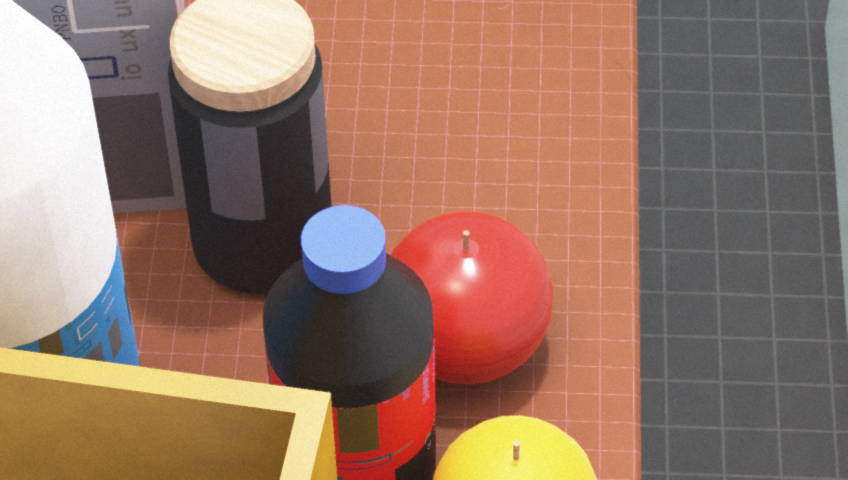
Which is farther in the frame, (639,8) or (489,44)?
(639,8)

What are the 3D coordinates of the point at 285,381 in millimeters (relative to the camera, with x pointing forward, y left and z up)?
(908, 51, -52)

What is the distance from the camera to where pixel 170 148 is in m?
1.045

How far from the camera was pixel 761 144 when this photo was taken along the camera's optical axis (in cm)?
192.0

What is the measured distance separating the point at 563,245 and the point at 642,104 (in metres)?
0.897

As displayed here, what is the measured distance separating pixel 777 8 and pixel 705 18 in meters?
0.061

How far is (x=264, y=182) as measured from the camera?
0.985 meters

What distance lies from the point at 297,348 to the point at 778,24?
1.174m

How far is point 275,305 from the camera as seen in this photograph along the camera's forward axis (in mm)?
904

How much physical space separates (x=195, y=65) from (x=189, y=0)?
21.2 centimetres

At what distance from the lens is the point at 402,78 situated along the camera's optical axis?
1.124 meters

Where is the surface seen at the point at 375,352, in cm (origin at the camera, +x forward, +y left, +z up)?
(89.0, 1.8, -4.1)

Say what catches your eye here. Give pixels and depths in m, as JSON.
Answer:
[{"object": "bottle", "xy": [358, 345], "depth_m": 0.887}]

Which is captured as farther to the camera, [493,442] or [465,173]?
[465,173]

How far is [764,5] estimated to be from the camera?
201.1 centimetres

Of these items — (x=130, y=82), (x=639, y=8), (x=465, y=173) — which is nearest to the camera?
(x=130, y=82)

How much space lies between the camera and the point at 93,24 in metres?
0.981

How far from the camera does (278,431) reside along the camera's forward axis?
2.485 ft
